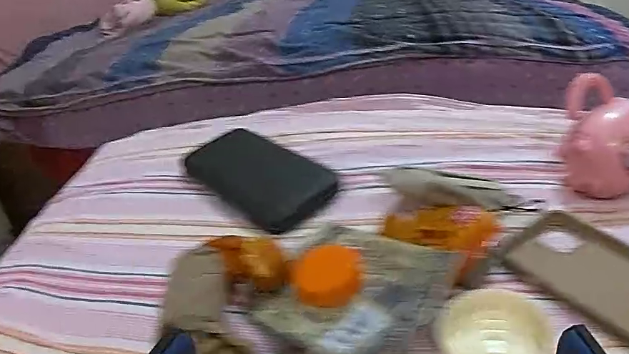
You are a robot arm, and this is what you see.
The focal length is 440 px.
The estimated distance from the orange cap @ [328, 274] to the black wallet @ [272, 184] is fourteen centimetres.
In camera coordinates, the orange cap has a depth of twenty-five centimetres.
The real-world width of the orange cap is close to four centimetres.
